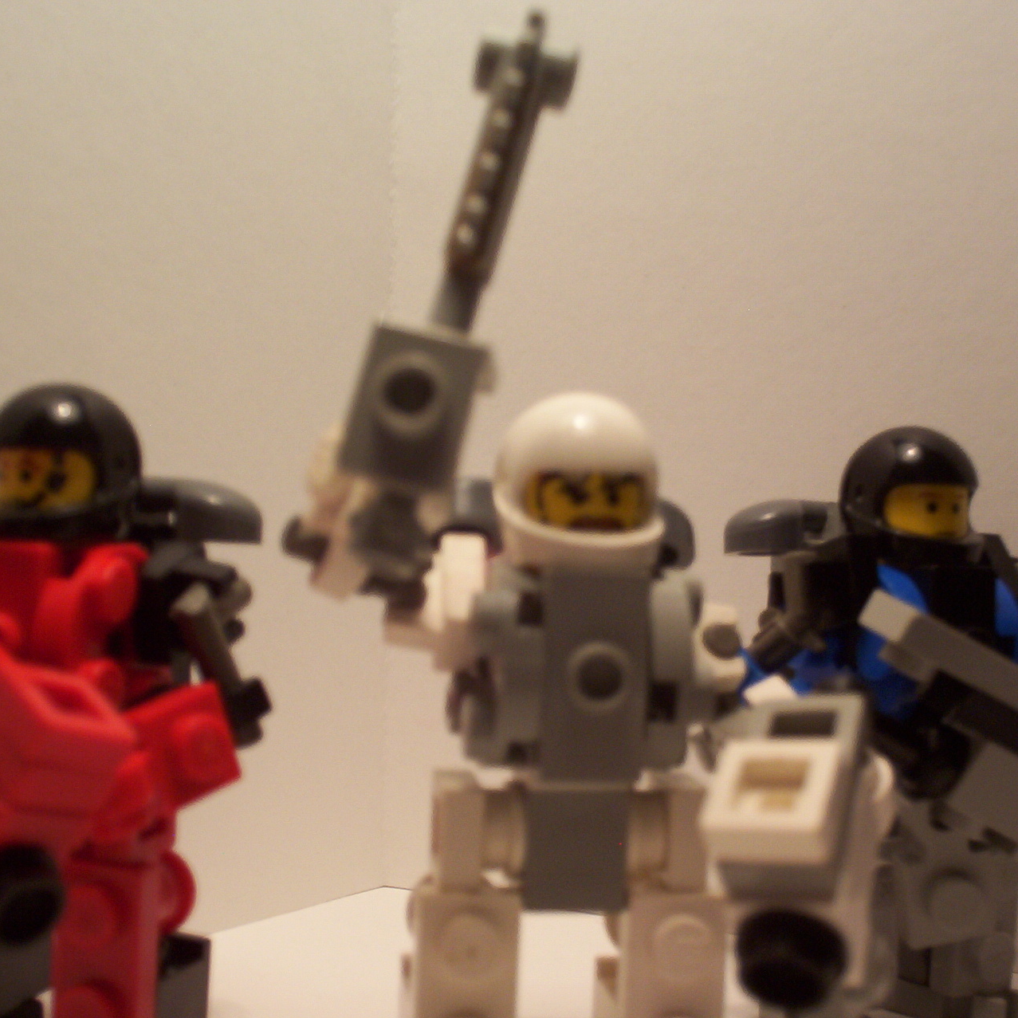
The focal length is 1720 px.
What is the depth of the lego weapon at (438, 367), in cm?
12.2
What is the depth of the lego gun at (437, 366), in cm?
12.2
